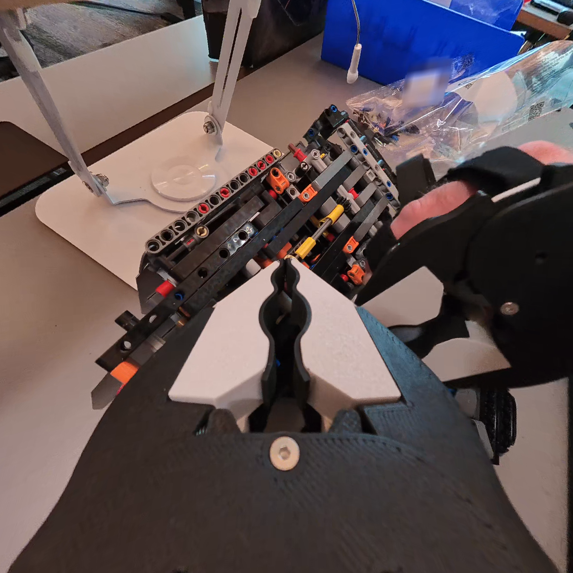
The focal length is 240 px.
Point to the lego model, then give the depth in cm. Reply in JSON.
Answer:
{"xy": [248, 223], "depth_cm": 14.0}

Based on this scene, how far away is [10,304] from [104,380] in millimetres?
97

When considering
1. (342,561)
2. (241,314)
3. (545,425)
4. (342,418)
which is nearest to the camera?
(342,561)

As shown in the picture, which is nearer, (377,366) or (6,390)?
(377,366)

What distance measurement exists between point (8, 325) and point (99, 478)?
204 millimetres

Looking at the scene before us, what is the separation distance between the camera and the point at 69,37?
5.345 feet

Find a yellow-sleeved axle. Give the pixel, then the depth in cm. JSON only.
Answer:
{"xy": [311, 242], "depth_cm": 15.5}

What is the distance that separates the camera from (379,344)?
0.079 m

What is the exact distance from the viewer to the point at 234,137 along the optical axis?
29.5 cm

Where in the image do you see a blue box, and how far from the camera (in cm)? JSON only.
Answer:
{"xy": [403, 40], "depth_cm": 35.9}

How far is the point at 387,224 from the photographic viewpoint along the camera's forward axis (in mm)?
140

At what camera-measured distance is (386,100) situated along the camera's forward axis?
0.341 meters

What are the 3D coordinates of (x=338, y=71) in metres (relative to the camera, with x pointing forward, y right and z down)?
(0.417, 0.090, -0.373)

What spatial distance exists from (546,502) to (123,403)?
282mm

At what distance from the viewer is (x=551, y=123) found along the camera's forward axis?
44.6cm

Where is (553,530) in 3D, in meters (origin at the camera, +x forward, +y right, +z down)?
(0.165, 0.183, 0.167)

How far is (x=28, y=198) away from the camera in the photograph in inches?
8.83

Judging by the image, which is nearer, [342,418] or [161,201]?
[342,418]

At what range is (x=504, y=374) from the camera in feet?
0.376

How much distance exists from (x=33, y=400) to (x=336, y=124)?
0.282 meters
